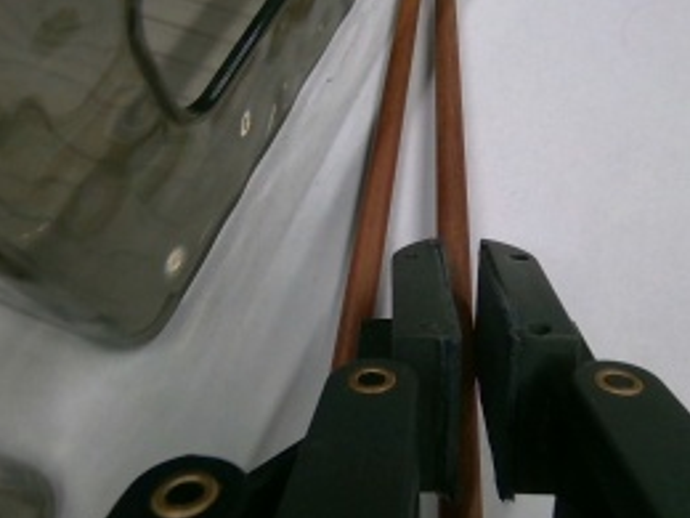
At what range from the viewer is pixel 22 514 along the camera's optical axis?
0.10 m

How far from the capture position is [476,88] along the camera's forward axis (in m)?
0.14

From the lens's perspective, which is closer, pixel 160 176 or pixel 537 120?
pixel 160 176

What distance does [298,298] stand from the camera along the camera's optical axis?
0.405ft

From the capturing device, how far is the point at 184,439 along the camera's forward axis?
113 millimetres

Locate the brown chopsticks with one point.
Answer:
[449, 134]

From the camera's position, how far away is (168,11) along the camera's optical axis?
0.521 feet

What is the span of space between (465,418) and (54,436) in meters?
0.08

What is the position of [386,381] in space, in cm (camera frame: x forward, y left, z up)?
(6.9, -0.5, -1.5)

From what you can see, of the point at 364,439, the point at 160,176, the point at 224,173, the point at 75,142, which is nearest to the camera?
the point at 364,439

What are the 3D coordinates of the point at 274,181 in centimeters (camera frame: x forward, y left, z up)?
(13.6, 1.6, 1.8)

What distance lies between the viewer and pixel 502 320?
78 millimetres

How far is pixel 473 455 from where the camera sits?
84 millimetres

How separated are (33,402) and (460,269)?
0.09 metres

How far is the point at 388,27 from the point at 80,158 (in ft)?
0.33

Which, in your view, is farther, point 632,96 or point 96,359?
point 632,96

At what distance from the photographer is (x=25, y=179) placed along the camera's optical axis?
7.6 cm

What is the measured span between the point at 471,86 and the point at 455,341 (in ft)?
0.30
